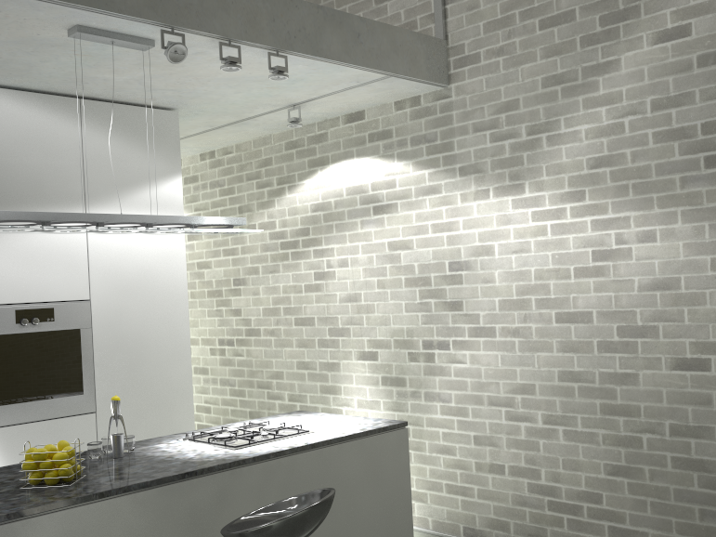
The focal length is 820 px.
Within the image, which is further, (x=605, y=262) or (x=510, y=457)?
(x=510, y=457)

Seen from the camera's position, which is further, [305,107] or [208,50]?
[305,107]

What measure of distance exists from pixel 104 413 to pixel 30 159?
1.62m

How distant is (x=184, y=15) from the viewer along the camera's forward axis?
4.03 m

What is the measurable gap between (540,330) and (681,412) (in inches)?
38.1

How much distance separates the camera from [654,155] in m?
4.39

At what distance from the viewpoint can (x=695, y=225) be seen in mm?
4240

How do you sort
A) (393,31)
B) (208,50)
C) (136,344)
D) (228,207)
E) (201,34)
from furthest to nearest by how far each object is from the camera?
(228,207), (136,344), (393,31), (208,50), (201,34)

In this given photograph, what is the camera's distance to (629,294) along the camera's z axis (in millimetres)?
4515

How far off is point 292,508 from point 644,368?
219 centimetres

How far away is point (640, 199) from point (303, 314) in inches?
117

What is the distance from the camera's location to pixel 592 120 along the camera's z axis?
15.3 ft

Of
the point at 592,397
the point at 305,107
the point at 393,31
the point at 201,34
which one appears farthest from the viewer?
the point at 305,107

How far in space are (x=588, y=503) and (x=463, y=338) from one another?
50.6 inches

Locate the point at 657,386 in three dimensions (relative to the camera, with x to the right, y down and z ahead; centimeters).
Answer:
(163, 64, 440)

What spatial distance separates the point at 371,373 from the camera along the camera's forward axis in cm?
599

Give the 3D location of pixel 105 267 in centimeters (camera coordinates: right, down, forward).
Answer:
(-160, -1, 529)

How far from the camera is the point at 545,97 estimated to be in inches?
192

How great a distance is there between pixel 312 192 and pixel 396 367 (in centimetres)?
155

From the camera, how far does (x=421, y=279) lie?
562cm

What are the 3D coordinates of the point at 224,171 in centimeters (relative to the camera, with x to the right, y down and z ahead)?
(-116, -85, 725)

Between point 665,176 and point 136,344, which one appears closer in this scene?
point 665,176

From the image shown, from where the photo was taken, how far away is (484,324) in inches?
207
